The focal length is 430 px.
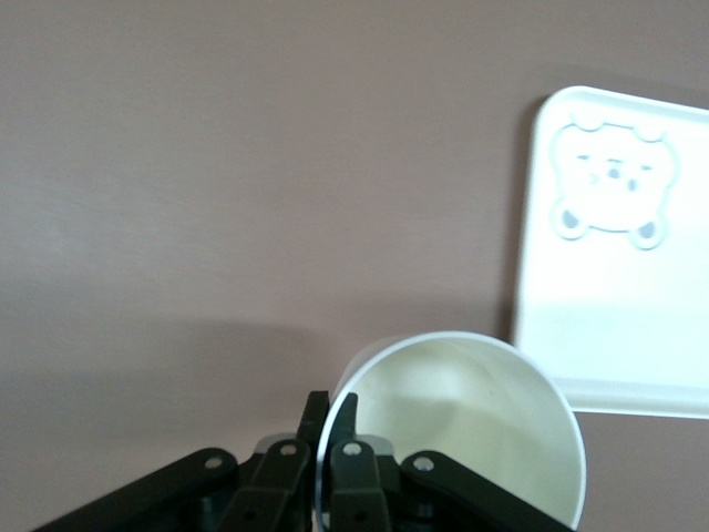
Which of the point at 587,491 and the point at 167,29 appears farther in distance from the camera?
the point at 587,491

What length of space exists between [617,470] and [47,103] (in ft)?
1.469

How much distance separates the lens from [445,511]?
0.101 m

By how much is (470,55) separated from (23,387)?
13.74 inches

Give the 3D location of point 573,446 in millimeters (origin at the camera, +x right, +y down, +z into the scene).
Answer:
(75, 61, 149)

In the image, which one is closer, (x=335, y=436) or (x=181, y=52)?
(x=335, y=436)

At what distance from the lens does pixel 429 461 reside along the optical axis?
0.369ft

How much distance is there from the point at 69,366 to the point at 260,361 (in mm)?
111

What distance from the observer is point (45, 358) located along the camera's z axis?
25.0 centimetres

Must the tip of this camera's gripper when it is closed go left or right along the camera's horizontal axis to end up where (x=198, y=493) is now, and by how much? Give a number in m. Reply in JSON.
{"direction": "left", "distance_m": 0.029}

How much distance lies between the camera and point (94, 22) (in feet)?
0.835

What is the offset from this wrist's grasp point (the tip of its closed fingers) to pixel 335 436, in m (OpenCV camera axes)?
(0.003, -0.011, -0.032)

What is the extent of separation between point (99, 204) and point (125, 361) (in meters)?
0.096

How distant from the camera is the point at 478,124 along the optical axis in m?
0.292

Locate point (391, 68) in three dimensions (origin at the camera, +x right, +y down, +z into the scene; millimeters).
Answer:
(22, -134, 283)

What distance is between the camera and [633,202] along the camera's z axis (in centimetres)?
30.9

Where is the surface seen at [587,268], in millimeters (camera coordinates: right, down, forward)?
(163, -1, 303)

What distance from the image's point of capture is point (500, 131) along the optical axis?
0.295 meters

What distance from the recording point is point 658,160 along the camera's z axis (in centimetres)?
31.2

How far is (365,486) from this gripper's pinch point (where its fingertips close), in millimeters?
64

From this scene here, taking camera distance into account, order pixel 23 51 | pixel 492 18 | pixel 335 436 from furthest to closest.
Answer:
pixel 492 18
pixel 23 51
pixel 335 436

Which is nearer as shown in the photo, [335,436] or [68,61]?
[335,436]

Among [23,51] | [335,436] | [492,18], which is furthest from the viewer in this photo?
[492,18]

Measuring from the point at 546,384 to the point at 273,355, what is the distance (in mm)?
168

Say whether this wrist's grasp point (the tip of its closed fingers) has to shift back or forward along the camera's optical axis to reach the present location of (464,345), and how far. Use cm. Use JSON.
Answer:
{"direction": "forward", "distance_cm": 2.0}

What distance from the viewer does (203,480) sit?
10.6 cm

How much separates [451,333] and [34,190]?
251 millimetres
